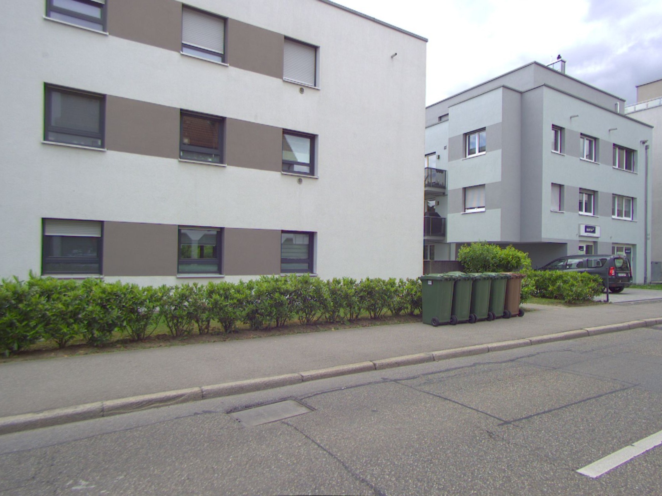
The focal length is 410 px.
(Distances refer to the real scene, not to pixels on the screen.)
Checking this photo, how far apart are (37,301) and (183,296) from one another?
2049 millimetres

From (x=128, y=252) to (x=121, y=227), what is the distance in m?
0.62

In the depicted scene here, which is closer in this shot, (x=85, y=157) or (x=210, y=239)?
(x=85, y=157)

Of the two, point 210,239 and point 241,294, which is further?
point 210,239

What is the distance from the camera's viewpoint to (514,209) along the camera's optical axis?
2054cm

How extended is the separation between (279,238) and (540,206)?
44.7 feet

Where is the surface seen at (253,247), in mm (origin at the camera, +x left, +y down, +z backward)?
(2323, -12, -12033)

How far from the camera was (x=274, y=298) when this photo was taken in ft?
25.0

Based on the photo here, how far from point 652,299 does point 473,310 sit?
8960 mm

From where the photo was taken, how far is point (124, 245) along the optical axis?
10.2m

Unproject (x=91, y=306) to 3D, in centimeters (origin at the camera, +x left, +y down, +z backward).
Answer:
(356, 84, -596)

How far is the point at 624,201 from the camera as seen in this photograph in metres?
25.3

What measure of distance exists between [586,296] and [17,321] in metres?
15.1

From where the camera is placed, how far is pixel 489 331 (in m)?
7.82

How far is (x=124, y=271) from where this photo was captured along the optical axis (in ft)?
33.4

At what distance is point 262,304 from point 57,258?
5893 millimetres

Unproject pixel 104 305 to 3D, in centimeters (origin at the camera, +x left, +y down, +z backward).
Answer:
(343, 83, -609)

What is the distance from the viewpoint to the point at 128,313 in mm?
6247

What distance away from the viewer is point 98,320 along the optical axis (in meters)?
5.96

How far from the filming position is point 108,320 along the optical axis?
6.20 meters

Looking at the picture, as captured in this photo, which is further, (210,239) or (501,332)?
(210,239)

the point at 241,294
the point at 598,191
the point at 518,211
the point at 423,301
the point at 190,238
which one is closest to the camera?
the point at 241,294

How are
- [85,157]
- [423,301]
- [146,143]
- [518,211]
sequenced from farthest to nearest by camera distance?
[518,211]
[146,143]
[85,157]
[423,301]
